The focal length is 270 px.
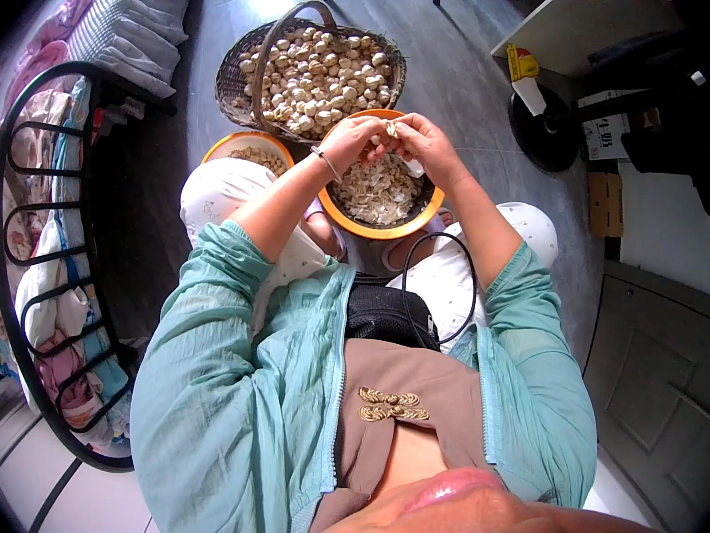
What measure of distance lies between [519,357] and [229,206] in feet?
1.388

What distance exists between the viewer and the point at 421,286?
0.461m

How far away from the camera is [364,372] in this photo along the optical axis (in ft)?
0.798

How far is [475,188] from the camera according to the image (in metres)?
0.340

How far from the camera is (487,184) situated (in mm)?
804

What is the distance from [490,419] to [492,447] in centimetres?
2.8

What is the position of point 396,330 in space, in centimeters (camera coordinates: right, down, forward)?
(5.5, 8.4, 35.1)

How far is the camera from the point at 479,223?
348 mm

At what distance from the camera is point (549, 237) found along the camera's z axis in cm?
36.5

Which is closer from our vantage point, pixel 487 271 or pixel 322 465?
pixel 322 465

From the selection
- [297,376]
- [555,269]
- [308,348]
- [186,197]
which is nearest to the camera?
[297,376]

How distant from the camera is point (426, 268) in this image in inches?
18.59

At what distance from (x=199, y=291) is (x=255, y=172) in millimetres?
227

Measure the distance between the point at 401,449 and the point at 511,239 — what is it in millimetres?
306

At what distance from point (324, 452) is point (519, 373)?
205mm

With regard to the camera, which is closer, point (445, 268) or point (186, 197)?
point (186, 197)

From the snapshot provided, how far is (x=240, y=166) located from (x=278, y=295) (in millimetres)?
211

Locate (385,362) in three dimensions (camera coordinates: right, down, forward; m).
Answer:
(0.030, 0.098, 0.266)

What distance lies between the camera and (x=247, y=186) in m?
0.374

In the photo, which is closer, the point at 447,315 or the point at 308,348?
the point at 308,348

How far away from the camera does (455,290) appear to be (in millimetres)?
427

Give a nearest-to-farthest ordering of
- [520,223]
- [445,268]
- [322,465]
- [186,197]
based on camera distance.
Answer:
1. [322,465]
2. [186,197]
3. [520,223]
4. [445,268]

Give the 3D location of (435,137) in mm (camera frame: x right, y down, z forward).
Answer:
(113, -185, 348)
